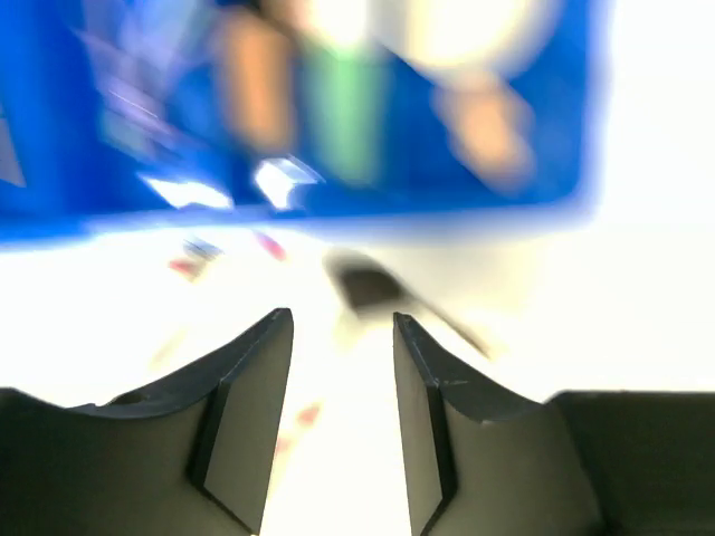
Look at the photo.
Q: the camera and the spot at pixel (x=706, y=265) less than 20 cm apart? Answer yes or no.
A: no
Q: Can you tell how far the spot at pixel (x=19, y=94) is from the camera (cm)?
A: 23.9 cm
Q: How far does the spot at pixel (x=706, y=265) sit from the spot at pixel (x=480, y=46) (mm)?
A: 215 mm
